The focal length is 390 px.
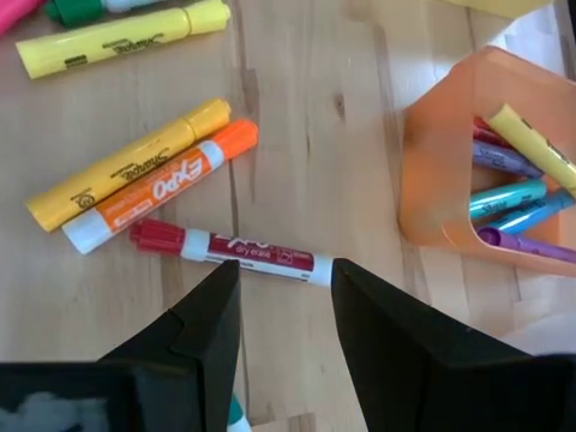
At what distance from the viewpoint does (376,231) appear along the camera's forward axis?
275 millimetres

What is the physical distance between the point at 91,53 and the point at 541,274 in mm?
367

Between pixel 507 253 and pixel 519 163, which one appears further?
pixel 519 163

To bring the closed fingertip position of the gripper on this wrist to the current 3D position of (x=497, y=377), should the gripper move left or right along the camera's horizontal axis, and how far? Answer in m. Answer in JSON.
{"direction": "right", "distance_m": 0.024}

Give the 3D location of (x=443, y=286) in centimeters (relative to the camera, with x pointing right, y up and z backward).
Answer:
(11.2, -5.1, -29.3)

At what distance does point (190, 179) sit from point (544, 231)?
30.4 cm

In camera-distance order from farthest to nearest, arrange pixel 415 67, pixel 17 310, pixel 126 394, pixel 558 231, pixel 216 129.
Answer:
pixel 558 231 > pixel 415 67 > pixel 216 129 > pixel 17 310 > pixel 126 394

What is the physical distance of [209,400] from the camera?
68 mm

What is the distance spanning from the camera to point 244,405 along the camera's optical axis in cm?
22.1

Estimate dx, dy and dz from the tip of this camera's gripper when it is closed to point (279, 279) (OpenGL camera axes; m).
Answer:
(-0.008, -0.021, -0.131)

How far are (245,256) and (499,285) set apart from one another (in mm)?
215

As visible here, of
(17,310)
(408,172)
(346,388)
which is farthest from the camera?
(408,172)

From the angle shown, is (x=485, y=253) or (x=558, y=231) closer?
(x=485, y=253)

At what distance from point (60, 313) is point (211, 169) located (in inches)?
4.29

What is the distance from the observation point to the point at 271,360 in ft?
0.760

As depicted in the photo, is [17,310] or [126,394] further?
[17,310]

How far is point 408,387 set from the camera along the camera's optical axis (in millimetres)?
72

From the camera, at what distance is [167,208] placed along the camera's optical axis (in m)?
0.219

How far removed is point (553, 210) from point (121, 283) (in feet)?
1.067

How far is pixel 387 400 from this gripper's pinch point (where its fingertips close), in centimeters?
4.0

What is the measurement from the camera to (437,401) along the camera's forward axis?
0.063m

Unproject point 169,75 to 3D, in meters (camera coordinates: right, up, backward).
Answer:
(-0.072, 0.085, -0.230)

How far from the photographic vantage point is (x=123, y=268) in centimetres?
20.4

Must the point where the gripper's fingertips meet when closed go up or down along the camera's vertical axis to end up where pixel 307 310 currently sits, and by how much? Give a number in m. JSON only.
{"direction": "down", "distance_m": 0.041}

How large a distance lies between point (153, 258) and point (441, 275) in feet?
0.670

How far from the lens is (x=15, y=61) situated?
0.641 feet

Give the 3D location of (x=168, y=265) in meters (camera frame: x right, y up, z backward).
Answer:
(-0.067, -0.028, -0.214)
